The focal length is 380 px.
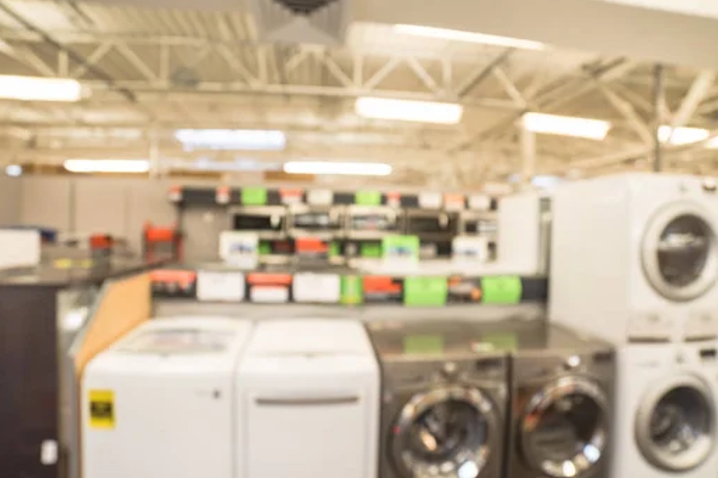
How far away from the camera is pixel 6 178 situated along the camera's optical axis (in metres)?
3.80

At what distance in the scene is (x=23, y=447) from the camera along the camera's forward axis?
5.72 ft

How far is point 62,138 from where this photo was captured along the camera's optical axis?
8.97 meters

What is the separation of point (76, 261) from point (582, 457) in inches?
123

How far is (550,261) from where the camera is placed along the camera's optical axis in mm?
2624

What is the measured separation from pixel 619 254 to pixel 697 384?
2.69ft

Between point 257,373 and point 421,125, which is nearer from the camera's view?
point 257,373

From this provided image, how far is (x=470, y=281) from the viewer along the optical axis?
2.49 meters

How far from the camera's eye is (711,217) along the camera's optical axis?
2.08 meters

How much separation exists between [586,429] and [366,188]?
2.81 meters

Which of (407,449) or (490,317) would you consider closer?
(407,449)

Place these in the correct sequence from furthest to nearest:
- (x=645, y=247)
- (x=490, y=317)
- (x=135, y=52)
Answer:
(x=135, y=52), (x=490, y=317), (x=645, y=247)

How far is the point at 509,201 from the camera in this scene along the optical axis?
3.02 meters

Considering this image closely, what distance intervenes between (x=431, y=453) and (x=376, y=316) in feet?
2.77

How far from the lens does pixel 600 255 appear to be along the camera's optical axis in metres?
2.14

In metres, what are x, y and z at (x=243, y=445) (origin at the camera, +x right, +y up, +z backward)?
(-0.51, -0.91, -1.71)

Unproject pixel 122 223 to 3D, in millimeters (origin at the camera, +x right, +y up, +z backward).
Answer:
(-2377, 159, -3849)

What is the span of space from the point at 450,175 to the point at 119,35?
316 inches

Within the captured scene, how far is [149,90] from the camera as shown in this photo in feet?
17.1

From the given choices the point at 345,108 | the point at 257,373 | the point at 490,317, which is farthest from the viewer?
the point at 345,108

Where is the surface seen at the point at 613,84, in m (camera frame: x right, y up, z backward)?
(3.61, 2.19, -5.32)

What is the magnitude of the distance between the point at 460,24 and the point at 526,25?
0.35 meters
